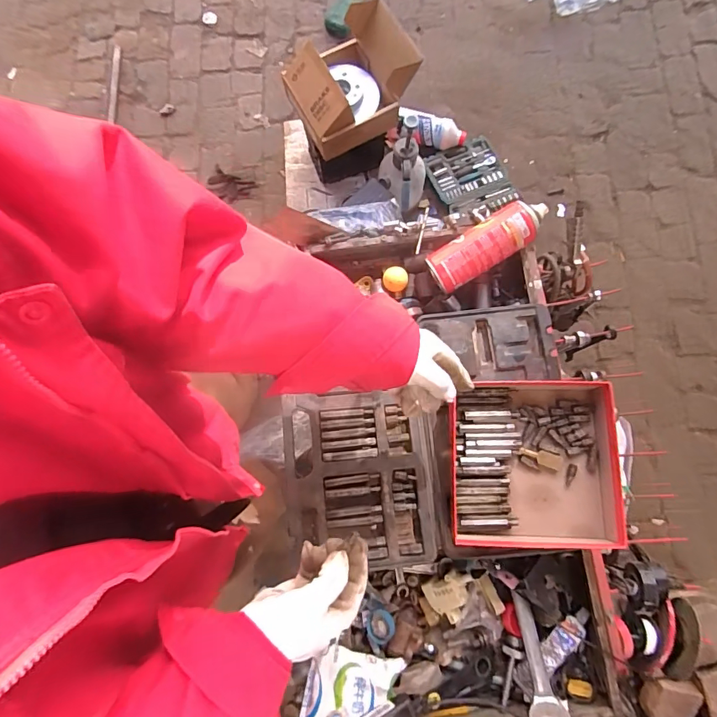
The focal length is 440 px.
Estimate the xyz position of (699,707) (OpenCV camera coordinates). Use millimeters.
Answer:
(797, 815, 1029)

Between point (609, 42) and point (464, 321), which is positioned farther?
point (609, 42)

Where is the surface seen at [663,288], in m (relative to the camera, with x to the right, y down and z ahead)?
(0.959, -0.222, 1.386)

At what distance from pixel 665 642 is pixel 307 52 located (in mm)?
1460

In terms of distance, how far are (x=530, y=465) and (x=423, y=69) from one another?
1.493 m

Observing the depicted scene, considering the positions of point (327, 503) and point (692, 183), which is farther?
point (692, 183)

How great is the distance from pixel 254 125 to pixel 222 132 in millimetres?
114

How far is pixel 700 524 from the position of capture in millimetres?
1223

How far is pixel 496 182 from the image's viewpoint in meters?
1.454

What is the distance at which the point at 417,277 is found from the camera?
694 mm

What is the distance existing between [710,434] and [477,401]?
1104mm

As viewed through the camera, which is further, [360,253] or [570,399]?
[360,253]

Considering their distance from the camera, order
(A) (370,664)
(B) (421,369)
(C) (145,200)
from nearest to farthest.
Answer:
(C) (145,200) → (B) (421,369) → (A) (370,664)

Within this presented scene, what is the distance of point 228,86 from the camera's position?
4.927 feet

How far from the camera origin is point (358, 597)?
427mm

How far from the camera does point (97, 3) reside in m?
1.543

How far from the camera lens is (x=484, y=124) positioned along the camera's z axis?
1509 mm

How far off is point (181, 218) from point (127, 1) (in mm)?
1829

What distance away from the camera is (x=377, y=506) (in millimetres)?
584

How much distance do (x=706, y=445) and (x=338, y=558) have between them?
4.351 ft

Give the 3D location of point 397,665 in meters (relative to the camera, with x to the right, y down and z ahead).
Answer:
(0.052, 0.407, 0.583)

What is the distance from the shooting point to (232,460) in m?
0.687

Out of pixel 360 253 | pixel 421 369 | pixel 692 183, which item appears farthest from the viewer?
pixel 692 183
